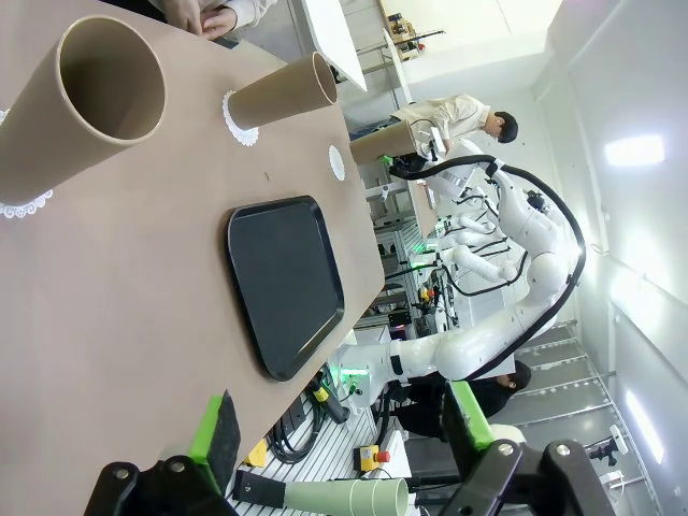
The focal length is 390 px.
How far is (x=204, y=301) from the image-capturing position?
446 millimetres

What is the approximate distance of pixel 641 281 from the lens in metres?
2.92

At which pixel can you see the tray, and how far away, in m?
(283, 281), 0.627 m

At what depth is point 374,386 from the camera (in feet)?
3.54

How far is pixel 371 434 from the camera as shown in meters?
1.24

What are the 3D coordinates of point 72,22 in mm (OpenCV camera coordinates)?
(-289, -257, 288)

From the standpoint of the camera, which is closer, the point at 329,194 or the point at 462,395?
the point at 462,395

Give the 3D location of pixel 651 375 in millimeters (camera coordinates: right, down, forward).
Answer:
(3016, 1114, 2810)

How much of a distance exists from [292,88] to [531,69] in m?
4.46

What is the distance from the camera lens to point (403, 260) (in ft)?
8.05

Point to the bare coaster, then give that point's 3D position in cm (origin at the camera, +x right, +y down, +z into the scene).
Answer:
[337,165], at (-1.2, -24.9, 99.3)

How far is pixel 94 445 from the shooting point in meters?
0.26

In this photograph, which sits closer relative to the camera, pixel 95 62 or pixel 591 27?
pixel 95 62

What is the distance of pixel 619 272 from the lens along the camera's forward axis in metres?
3.35

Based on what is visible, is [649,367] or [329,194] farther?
[649,367]

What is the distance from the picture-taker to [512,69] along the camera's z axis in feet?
12.31

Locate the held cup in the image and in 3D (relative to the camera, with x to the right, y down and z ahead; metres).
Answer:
(384, 142), at (0.111, -0.307, 0.977)

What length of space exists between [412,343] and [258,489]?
0.59 m

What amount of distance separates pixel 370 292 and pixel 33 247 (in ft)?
2.83

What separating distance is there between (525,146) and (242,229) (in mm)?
5016
